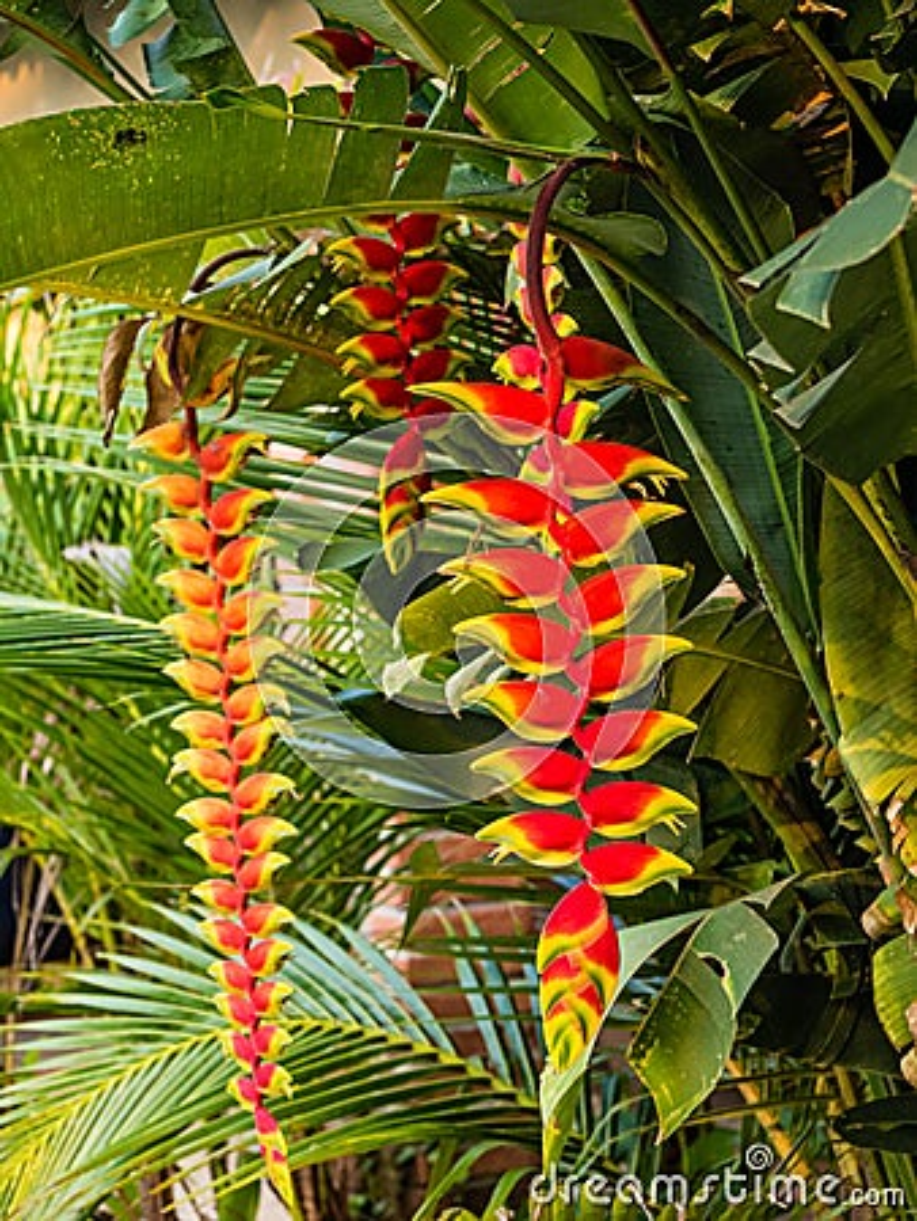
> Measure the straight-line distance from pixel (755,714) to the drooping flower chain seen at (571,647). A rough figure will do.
Around 0.7 m.
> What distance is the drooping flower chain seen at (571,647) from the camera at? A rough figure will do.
About 1.5 m from the camera.
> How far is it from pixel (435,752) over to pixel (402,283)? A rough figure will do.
My estimate is 0.4 m.
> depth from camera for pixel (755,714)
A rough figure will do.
Approximately 2.2 m.
